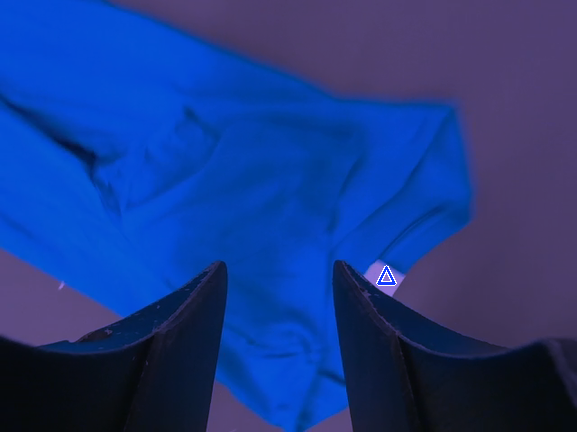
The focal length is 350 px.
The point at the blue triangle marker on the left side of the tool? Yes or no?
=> no
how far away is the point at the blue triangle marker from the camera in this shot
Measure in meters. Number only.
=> 0.265
